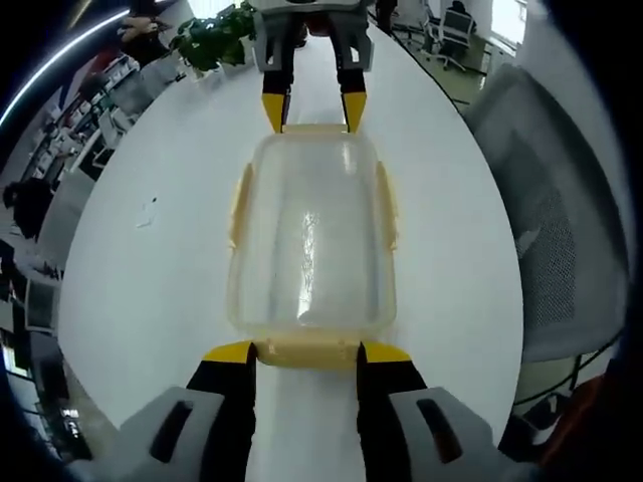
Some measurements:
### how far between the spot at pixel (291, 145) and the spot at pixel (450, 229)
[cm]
~19.6 cm

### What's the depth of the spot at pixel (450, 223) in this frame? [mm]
Close to 215 mm.

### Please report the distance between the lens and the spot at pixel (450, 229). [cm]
Roughly 21.3 cm from the viewpoint.

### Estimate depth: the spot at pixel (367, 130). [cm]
I'd estimate 29.2 cm.

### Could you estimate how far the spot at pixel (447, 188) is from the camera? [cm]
23.3 cm.

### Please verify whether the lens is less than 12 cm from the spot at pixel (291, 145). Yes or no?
no

